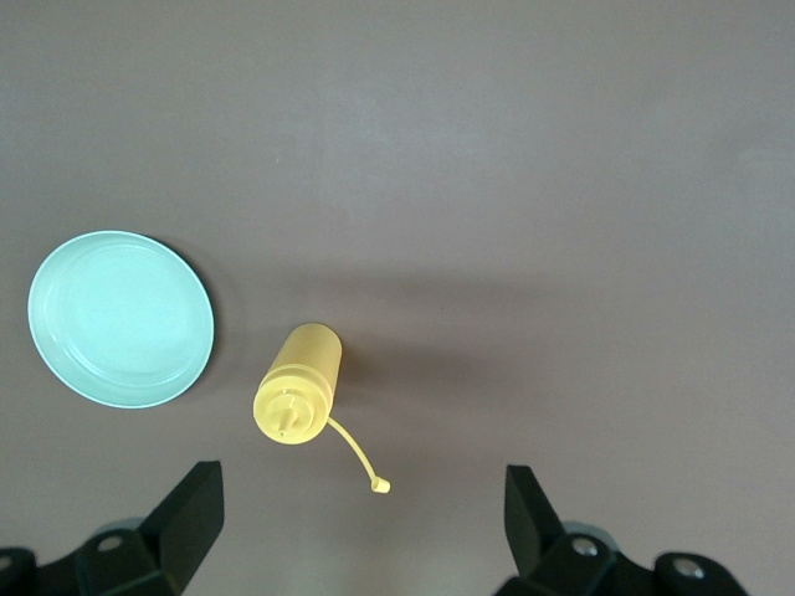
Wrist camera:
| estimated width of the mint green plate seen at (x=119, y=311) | 19.8 centimetres |
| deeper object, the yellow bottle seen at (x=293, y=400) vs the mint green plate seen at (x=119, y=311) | the mint green plate |
